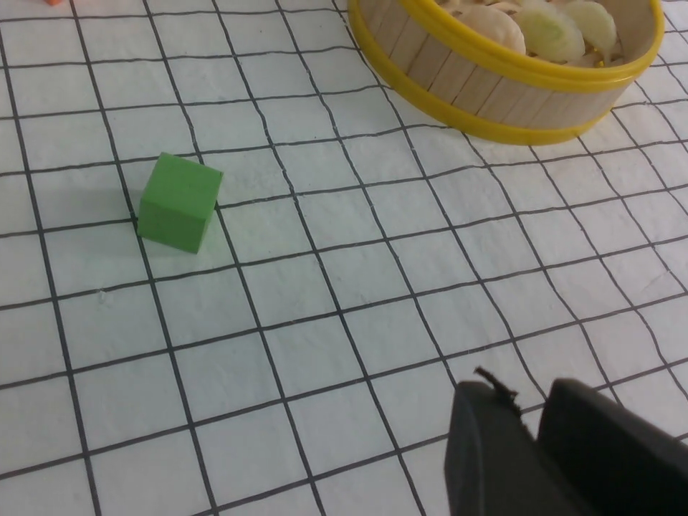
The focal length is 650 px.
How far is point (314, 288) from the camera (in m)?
0.37
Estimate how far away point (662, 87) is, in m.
0.59
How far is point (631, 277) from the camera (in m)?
0.45
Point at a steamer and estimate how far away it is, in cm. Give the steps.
Location: (494, 92)
Edges: (378, 72), (643, 72)
Apparent size = 643 - 378 = 265 px
Actual size ≈ 17.7 cm
Distance from the camera = focal length × actual size / apparent size = 650 × 17.7 / 265 = 43.4 cm
